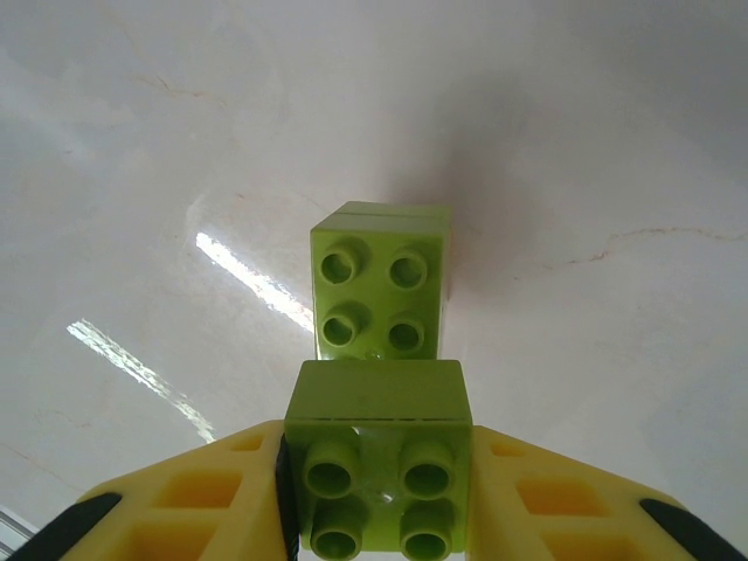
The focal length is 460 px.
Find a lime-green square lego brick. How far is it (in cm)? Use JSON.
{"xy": [382, 462], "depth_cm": 7.8}
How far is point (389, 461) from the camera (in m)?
0.078
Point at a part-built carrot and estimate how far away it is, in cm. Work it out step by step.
Location: (382, 293)
Endpoints: (312, 281), (444, 281)
Apparent span = 444 − 312 = 132 px
True span ≈ 3.1 cm
Distance = focal length × true span / apparent span = 460 × 3.1 / 132 = 10.8 cm
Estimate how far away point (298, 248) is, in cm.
19.3
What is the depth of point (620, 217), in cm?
16.4
